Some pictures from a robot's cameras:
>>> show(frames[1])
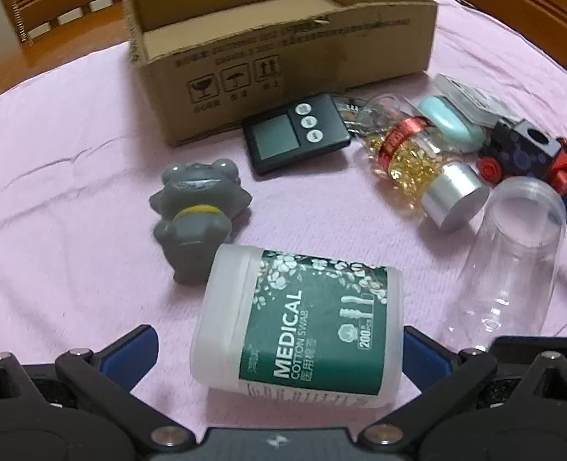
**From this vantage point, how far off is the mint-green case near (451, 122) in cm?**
The z-distance from the camera to the mint-green case near (451, 122) is 23.7 centimetres.

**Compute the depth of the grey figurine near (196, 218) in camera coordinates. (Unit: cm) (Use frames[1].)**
The camera's distance to the grey figurine near (196, 218) comes out to 17.9 centimetres.

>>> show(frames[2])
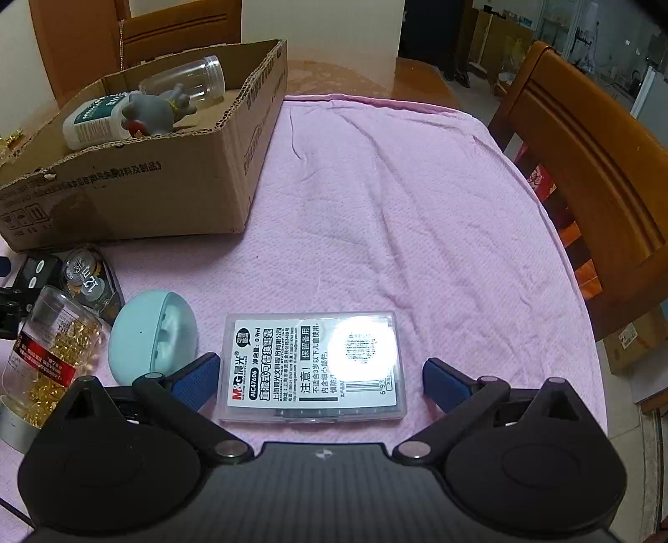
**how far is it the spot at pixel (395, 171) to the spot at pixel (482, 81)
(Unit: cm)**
The real-world distance between the spot at pixel (395, 171) and the spot at pixel (482, 81) is approximately 359.3 centimetres.

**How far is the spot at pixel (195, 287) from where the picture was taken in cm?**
The range from the camera to the spot at pixel (195, 287) is 17.3 centimetres.

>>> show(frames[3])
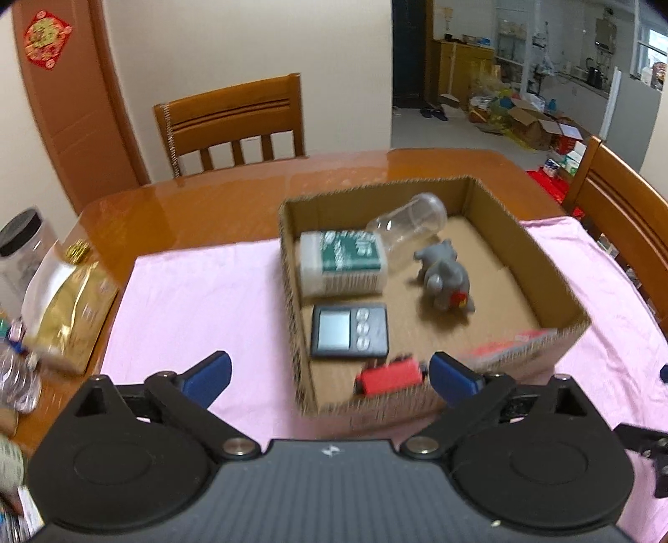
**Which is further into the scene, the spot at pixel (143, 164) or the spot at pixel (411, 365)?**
Of the two, the spot at pixel (143, 164) and the spot at pixel (411, 365), the farther is the spot at pixel (143, 164).

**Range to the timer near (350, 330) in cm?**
The range from the camera to the timer near (350, 330) is 27.5 centimetres.

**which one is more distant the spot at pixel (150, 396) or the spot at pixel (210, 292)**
Of the spot at pixel (150, 396) and the spot at pixel (210, 292), the more distant from the viewpoint is the spot at pixel (210, 292).

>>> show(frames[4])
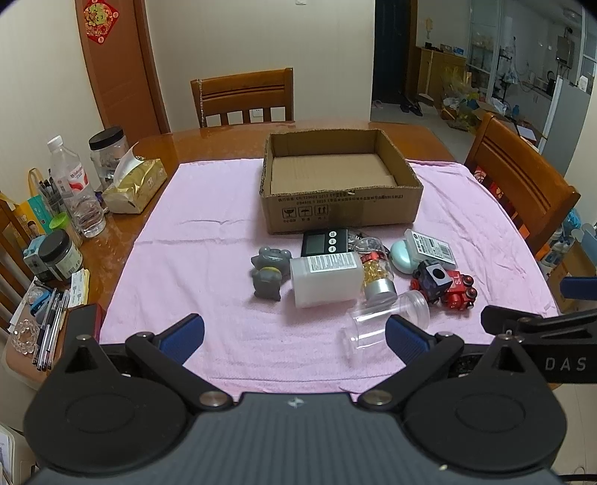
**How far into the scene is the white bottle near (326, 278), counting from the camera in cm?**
The white bottle near (326, 278) lies at roughly 31.6 centimetres from the camera.

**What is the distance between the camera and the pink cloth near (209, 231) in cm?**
The pink cloth near (209, 231) lies at roughly 45.6 centimetres from the camera.

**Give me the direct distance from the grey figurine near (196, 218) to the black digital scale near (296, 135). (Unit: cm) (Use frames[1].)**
Going straight from the grey figurine near (196, 218) to the black digital scale near (296, 135) covers 10.0 centimetres.

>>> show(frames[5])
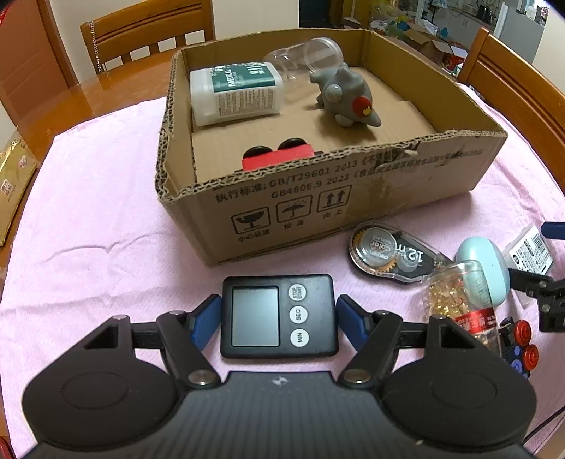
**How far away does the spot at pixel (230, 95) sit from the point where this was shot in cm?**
From the lens, the spot at pixel (230, 95) is about 20.1 centimetres away.

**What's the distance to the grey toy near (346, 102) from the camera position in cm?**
Measured from the camera, the grey toy near (346, 102) is 19.1 centimetres away.

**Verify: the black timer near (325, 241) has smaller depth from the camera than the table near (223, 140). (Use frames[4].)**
yes

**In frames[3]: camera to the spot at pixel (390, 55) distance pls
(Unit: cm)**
The camera sees the spot at pixel (390, 55) at a depth of 156.6 centimetres.

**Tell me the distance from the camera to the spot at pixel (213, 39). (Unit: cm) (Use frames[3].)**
The spot at pixel (213, 39) lies at roughly 134.1 centimetres from the camera.

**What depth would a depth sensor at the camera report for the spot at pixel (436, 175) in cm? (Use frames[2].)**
The spot at pixel (436, 175) is at a depth of 23.2 centimetres.

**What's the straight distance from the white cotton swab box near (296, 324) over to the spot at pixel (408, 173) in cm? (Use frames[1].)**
Taking depth into account, the white cotton swab box near (296, 324) and the spot at pixel (408, 173) are 12.1 centimetres apart.

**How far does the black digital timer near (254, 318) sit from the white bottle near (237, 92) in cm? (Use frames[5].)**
The distance separating the white bottle near (237, 92) and the black digital timer near (254, 318) is roughly 18.1 centimetres.

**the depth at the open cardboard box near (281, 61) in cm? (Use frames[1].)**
The open cardboard box near (281, 61) sits 24.2 centimetres from the camera.

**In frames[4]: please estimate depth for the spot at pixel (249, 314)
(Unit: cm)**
As far as I can tell, the spot at pixel (249, 314) is 34.6 centimetres from the camera.

